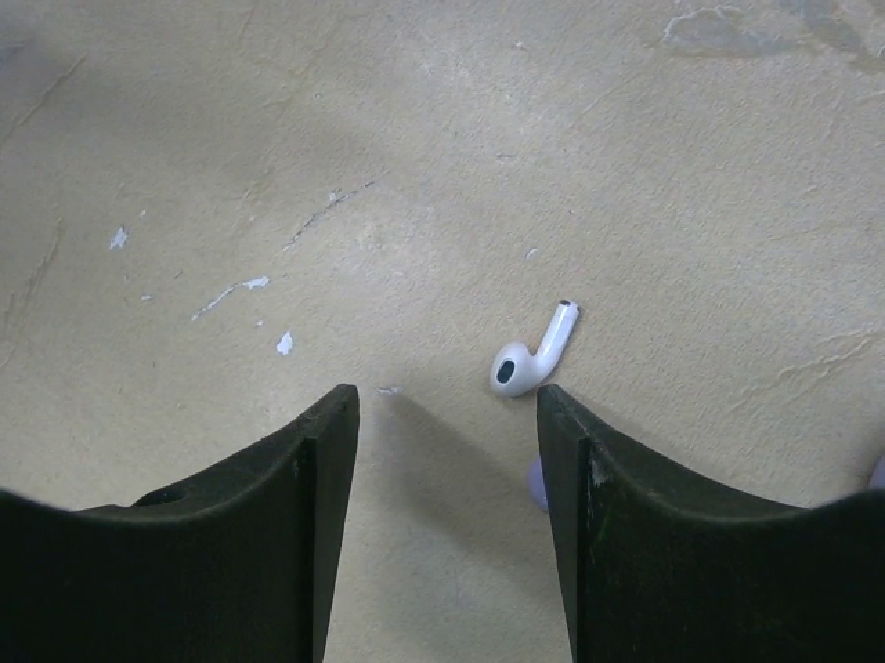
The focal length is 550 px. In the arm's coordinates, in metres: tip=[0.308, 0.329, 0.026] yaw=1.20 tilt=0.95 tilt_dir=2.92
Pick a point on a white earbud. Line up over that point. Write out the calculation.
White earbud: pixel (517, 369)
Going straight down, the gripper lands at: (455, 393)
Offset right in the picture ≈ 0.019 m
Offset up in the picture ≈ 0.007 m
Picture right, in the arm's axes = (cos(yaw), sin(yaw)) = (cos(1.20), sin(1.20)) = (0.362, 0.932)
Picture up, in the arm's axes = (-sin(yaw), cos(yaw)) = (-0.932, 0.362)
Move = offset right · picture right + offset up · picture up = 0.019 · (0.362, 0.932) + 0.007 · (-0.932, 0.362) = (0.000, 0.020) m
New position = tip + move = (0.308, 0.329) + (0.000, 0.020) = (0.308, 0.349) m
Length of the move = √(0.000² + 0.020²) = 0.02000 m
Lined up before moving (within 0.02 m)? 0.02000 ≥ 0.02, so no
